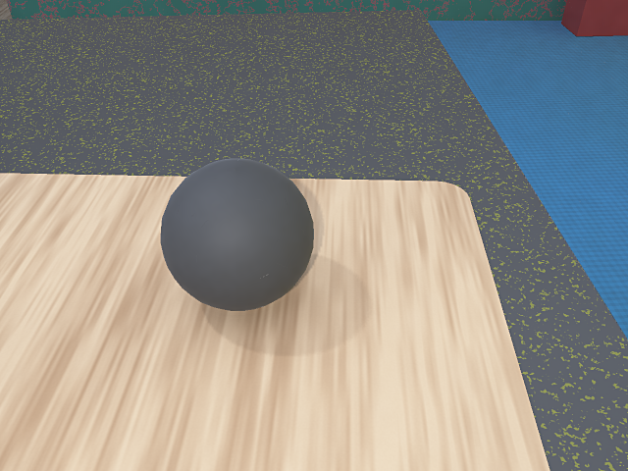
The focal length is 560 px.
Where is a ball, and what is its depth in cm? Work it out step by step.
Pixel: (236, 235)
Edge pixels: (161, 234), (313, 234)
Span in pixels = 313 - 161 = 152 px
Real span ≈ 5.3 cm
Depth = focal length · real span / span in pixels = 560 · 5.3 / 152 = 19.5 cm
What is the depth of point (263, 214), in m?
0.187
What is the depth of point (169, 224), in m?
0.194
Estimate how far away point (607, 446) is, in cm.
17.4
